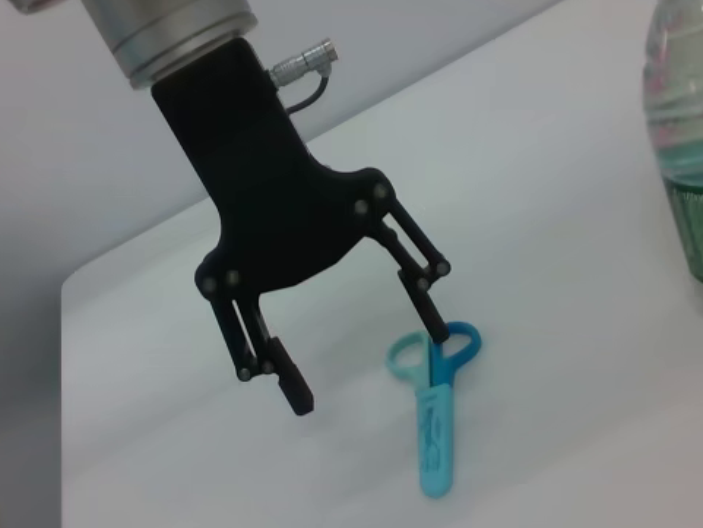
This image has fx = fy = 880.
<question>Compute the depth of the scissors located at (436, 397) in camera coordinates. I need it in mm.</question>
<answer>440</answer>
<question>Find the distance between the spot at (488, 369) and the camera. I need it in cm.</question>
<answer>45.6</answer>
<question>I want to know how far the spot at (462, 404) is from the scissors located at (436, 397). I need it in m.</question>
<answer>0.014</answer>
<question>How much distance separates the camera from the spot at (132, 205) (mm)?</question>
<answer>844</answer>
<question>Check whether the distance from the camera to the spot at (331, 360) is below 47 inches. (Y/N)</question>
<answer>Y.</answer>
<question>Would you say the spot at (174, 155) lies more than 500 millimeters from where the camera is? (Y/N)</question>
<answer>Y.</answer>
